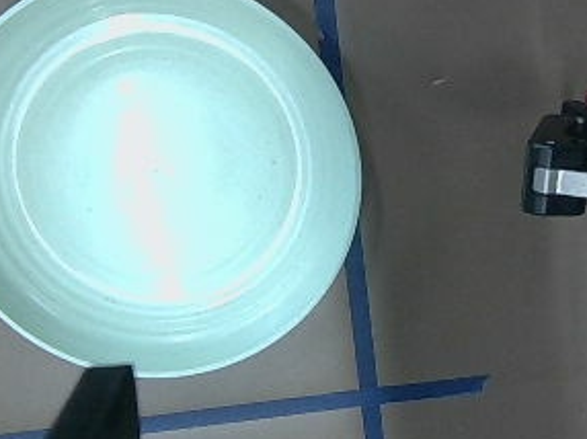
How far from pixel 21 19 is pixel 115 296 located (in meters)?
0.142

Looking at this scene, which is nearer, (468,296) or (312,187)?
(312,187)

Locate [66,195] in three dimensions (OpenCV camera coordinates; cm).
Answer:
(-10.9, -1.2, 47.2)

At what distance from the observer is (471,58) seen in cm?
45.4

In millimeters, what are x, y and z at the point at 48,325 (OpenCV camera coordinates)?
(-119, 51, 480)

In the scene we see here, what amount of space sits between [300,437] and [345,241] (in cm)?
12.3

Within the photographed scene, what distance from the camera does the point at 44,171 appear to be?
46.8 centimetres

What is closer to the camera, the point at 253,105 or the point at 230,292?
the point at 253,105

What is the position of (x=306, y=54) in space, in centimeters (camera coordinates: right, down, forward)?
(0.6, -7.5, 43.1)

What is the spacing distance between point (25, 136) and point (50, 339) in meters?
0.099

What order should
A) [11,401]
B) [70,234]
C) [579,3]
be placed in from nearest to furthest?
[579,3]
[70,234]
[11,401]

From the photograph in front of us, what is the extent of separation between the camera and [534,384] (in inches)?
20.04

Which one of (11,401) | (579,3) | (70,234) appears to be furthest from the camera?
(11,401)

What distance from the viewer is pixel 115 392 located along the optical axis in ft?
0.451

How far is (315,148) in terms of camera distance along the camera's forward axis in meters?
0.455

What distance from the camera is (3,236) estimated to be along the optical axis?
474 millimetres

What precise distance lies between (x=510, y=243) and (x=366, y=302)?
0.260 ft

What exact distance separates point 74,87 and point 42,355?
145mm

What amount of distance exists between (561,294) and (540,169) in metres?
0.164

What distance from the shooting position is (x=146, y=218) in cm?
47.5

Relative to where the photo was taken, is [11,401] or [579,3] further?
[11,401]

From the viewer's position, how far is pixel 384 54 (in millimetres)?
455

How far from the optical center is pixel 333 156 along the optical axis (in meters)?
0.452
